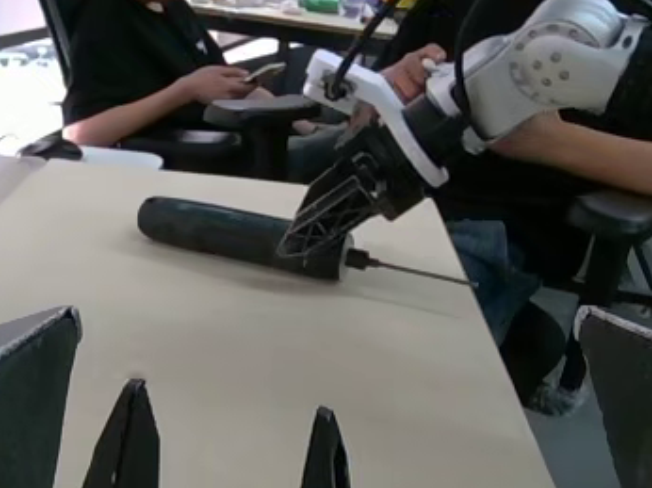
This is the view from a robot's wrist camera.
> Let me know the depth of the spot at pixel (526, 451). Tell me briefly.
Close to 38.9 cm.
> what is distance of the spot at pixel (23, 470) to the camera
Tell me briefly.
Approximately 7.7 cm.
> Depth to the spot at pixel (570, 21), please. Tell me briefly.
Depth: 42.3 cm.
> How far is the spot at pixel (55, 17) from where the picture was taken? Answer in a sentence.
I'd say 145.6 cm.
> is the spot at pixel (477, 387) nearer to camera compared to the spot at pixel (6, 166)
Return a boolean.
True
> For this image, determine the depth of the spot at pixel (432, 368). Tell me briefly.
Somewhere near 45.4 cm.
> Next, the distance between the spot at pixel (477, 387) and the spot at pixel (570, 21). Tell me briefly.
About 21.0 cm apart.
